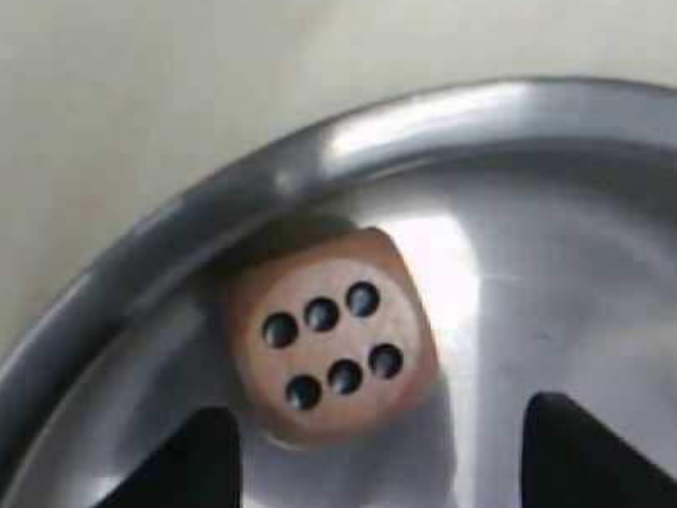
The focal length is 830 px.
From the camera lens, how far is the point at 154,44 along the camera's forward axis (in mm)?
142

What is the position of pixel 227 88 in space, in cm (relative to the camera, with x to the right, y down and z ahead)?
(-1.9, -2.8, 14.4)

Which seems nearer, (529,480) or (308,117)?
(529,480)

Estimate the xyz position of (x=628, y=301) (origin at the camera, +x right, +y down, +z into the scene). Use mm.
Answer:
(54, 9, 155)

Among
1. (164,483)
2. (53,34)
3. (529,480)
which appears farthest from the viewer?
(53,34)

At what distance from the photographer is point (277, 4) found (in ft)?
0.472

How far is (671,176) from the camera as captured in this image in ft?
0.438

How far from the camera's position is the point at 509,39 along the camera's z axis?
0.494ft

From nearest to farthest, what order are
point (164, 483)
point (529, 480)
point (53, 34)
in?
point (164, 483), point (529, 480), point (53, 34)

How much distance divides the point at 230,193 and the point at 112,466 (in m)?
0.058

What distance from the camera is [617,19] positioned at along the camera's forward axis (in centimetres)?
15.3

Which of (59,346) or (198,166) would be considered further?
(198,166)

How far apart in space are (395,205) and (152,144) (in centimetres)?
4.3

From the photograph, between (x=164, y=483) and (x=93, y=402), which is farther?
(x=93, y=402)

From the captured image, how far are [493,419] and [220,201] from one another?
7.3 cm

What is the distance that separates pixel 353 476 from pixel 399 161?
0.065m

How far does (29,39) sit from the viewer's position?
13.9 cm

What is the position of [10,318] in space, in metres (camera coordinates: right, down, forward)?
(-0.056, 0.011, 0.143)

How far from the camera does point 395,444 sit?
15.4 cm

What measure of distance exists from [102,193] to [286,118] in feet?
0.111

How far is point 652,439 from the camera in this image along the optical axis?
0.163 m

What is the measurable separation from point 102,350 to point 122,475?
0.122ft

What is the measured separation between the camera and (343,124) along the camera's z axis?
11.5 centimetres
